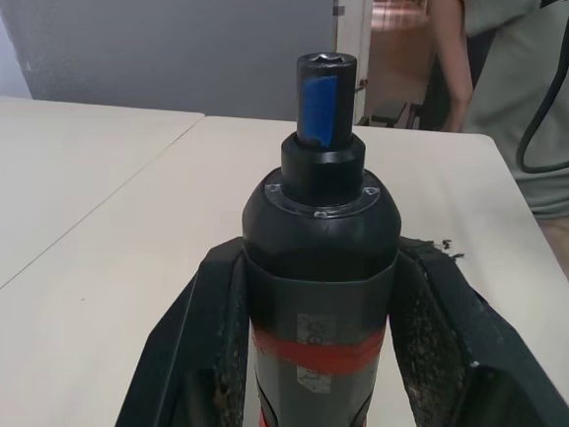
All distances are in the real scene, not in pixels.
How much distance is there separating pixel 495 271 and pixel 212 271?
26.5 cm

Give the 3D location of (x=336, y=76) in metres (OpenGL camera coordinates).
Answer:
(0.009, 0.023, -0.064)

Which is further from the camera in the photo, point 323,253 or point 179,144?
point 179,144

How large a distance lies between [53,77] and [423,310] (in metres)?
0.802

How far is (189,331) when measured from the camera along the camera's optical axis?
64 millimetres

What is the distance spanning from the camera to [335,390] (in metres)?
0.086

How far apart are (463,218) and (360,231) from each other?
0.302 m

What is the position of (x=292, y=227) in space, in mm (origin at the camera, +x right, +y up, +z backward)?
(1, -3, -71)

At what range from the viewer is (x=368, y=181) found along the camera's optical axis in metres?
0.080

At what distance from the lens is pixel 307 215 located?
7.1 centimetres

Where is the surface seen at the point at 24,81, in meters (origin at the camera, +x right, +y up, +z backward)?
(-0.481, 0.245, -0.710)

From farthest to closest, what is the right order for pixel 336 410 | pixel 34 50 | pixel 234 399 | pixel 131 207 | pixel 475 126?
pixel 475 126, pixel 34 50, pixel 131 207, pixel 336 410, pixel 234 399

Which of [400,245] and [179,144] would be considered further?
[179,144]

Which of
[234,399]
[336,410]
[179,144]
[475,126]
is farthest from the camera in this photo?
[475,126]

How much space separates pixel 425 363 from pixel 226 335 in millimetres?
37

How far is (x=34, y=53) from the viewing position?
0.671 metres

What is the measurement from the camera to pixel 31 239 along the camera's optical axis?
12.46 inches

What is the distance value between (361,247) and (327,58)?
3.3 centimetres

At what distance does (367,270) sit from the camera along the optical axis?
0.237 feet

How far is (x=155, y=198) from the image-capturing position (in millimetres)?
368

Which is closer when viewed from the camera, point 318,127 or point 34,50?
point 318,127

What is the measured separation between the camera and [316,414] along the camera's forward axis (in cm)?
9.1

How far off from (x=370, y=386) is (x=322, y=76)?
0.073m
